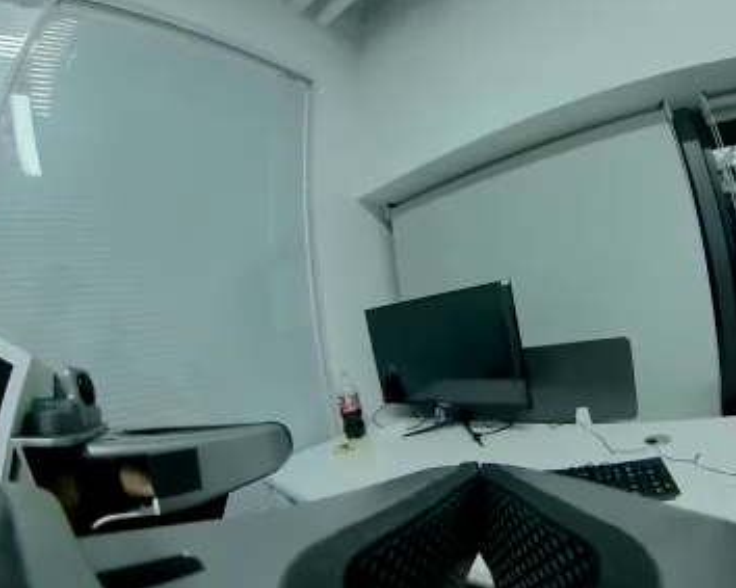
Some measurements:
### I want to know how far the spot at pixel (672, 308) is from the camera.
Its depth is about 66.3 centimetres.

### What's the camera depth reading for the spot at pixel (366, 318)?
The spot at pixel (366, 318) sits about 124.9 centimetres away.

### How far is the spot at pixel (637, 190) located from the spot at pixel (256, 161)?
~145.4 centimetres

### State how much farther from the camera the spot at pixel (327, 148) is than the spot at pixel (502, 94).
Roughly 53.4 centimetres.

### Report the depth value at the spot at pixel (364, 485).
Its depth is about 75.2 centimetres.

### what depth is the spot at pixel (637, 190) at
It's roughly 75.1 centimetres from the lens.

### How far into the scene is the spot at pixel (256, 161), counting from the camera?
133.4 centimetres, roughly.

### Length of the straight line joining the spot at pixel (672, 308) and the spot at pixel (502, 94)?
approx 97.7 centimetres

